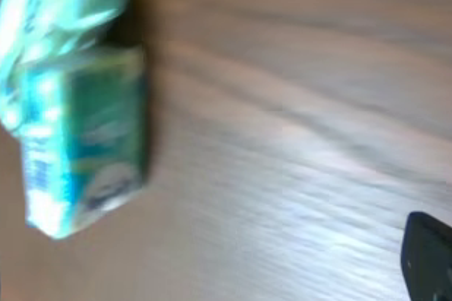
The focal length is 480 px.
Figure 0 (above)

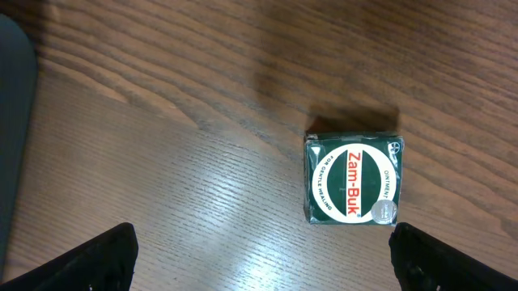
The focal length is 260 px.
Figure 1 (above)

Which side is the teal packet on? Right
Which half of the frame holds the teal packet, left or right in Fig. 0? Left
